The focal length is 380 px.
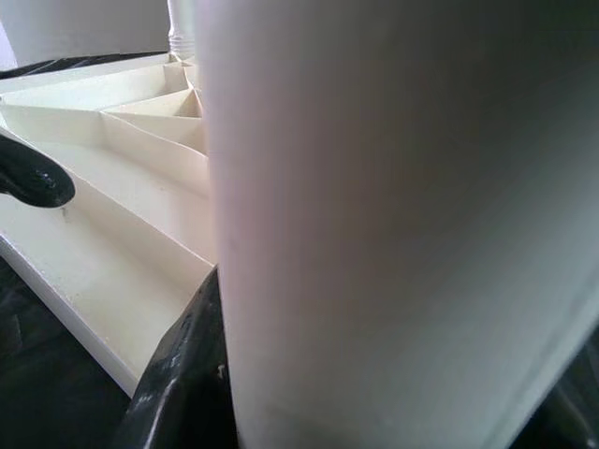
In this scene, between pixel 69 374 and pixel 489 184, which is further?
pixel 69 374

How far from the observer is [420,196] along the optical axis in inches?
1.71

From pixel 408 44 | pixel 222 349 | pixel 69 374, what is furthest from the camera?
pixel 69 374

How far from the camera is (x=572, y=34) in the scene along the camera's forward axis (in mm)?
36

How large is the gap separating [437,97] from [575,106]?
1.5 cm

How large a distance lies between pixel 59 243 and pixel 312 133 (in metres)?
0.21

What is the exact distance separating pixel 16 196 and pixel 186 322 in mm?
105

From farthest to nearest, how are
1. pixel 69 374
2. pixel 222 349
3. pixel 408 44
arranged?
pixel 69 374 > pixel 222 349 > pixel 408 44

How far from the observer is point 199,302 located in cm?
7.0

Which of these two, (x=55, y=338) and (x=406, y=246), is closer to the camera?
(x=406, y=246)

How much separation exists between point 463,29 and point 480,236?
0.91 inches

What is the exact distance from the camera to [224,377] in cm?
6.1

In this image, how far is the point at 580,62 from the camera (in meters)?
0.04

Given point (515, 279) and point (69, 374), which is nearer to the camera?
point (515, 279)

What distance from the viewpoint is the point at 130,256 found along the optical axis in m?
0.20

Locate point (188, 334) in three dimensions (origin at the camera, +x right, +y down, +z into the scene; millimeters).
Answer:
(-19, 19, 64)

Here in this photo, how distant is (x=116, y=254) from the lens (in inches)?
7.93

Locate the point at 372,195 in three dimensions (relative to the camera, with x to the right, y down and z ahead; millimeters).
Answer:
(8, -3, 44)

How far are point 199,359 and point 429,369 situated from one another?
0.04 meters

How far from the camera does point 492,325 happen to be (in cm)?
5.3

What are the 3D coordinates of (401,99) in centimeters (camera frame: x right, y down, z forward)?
(1.1, -1.3, 3.9)

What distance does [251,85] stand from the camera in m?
0.04

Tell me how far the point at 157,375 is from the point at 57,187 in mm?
105
